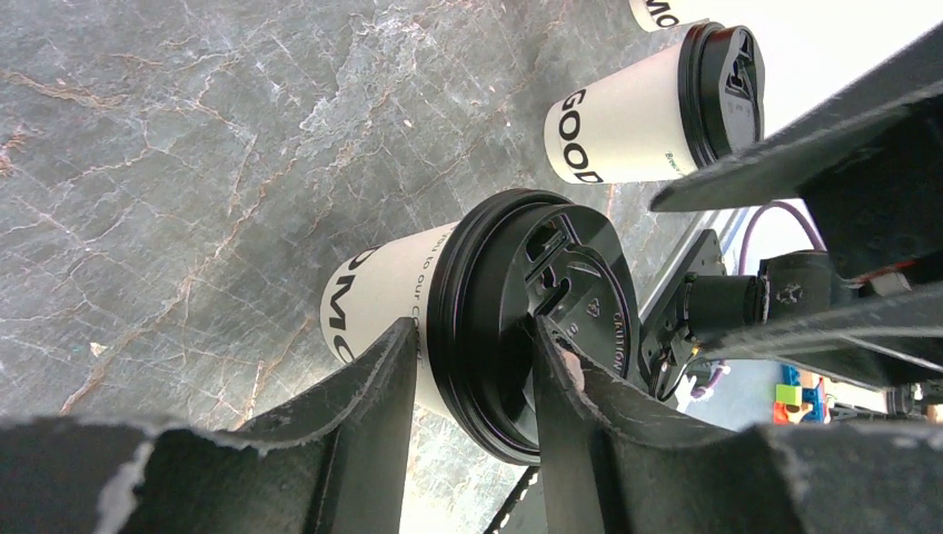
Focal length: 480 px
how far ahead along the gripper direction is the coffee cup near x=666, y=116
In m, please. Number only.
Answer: 0.146
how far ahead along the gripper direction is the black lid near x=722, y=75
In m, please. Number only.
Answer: 0.151
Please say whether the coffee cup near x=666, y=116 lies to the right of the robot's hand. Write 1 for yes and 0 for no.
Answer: 1
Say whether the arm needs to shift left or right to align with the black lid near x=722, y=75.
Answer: right
